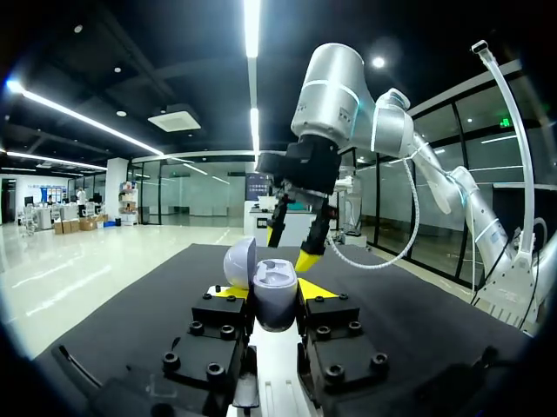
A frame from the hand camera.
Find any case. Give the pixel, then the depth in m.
column 274, row 294, 0.09 meters

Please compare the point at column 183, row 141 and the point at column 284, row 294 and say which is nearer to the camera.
The point at column 284, row 294

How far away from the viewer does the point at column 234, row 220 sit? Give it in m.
About 4.80 meters

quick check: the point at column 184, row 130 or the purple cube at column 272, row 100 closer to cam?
Not in the image

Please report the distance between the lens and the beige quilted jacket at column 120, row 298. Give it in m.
Not found

